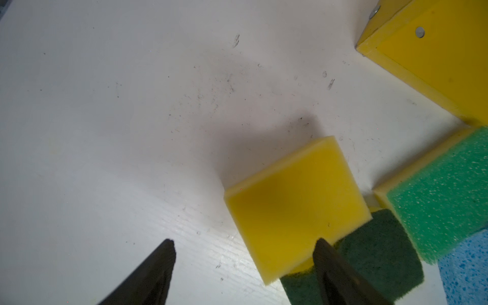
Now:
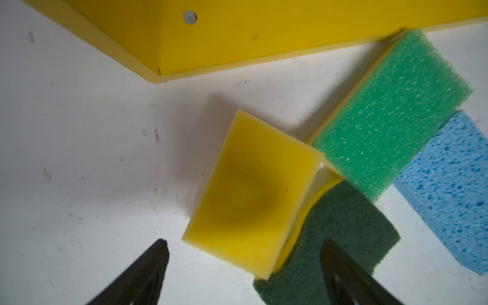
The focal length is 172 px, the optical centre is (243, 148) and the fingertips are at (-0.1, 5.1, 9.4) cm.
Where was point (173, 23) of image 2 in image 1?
[407, 26]
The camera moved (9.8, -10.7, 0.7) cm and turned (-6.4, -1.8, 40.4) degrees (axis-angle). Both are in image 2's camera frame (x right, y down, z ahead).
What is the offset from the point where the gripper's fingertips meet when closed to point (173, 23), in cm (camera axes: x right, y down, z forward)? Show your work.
Same point in image 1: (407, 26)
Lens distortion: small
With the camera's turn undone = (407, 26) rotated by (6.4, 1.8, -40.4) degrees = (294, -103)
Disparity in y = -103 − 23 = -126 px
Pixels from centre = -103 − 148 = -251 px
Depth = (focal length × move down − pixels from centre × move ahead) / disparity = (172 × (-10.7) − (-251) × 0.7) / (-126) = (-1840.4 − (-175.7)) / (-126) = -1664.7 / (-126) = 13.2 cm
Right of the camera ≈ -5.4 cm
Down from the camera ≈ -9.0 cm
Offset = (right, down, depth) − fingertips = (-5.4, -9.0, 13.2) − (-0.1, 5.1, 9.4) = (-5.3, -14.1, 3.8) cm
Would closing now pinch that exact spot? no
